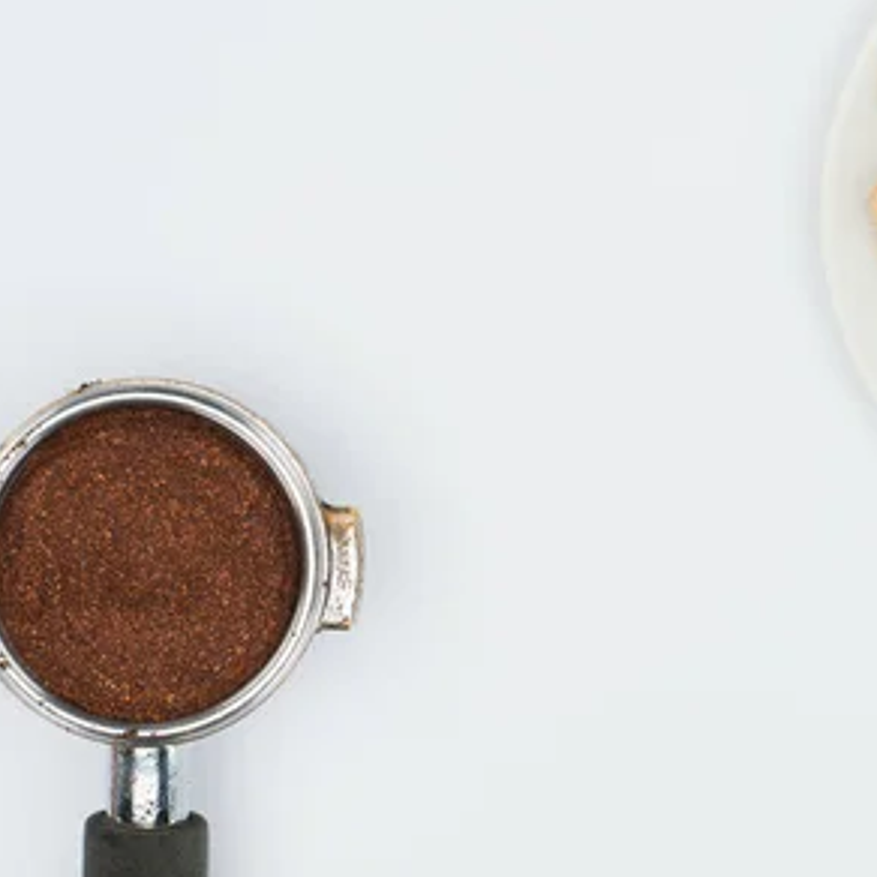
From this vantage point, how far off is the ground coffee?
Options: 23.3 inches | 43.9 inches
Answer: 23.3 inches
